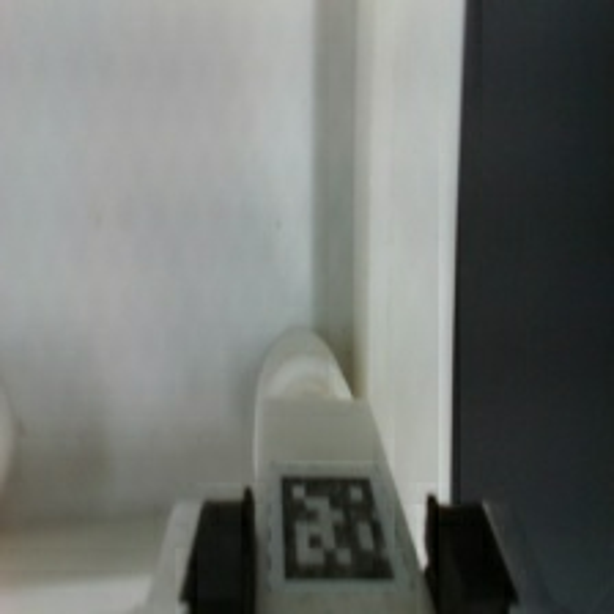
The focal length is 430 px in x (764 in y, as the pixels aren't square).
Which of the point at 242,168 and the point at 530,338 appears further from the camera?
the point at 530,338

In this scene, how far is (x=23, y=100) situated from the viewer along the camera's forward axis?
0.451 feet

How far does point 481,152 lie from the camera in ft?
0.52

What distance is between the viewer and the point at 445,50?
0.13 m

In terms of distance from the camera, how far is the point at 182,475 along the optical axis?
151 mm

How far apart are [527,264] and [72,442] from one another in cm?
16.7

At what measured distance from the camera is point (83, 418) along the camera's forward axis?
146 millimetres

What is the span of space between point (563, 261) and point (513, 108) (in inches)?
1.53

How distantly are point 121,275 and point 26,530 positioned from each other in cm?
5.9

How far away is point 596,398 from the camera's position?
6.78 inches

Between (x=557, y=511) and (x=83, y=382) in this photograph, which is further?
(x=557, y=511)

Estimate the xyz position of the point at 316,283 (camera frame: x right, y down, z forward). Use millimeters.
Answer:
(2, -4, 152)

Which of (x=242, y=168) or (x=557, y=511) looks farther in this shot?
(x=557, y=511)

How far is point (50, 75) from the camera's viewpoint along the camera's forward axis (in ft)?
0.45

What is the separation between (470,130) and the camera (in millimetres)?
158

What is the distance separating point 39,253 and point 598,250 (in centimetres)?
20.1

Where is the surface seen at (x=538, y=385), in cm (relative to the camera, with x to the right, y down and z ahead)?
(8.8, 1.8, 16.9)

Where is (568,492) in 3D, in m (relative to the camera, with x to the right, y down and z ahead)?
(0.103, 0.043, 0.173)

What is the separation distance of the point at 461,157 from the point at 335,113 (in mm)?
48

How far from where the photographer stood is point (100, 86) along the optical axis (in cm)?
14.0

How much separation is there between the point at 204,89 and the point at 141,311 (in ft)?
0.15
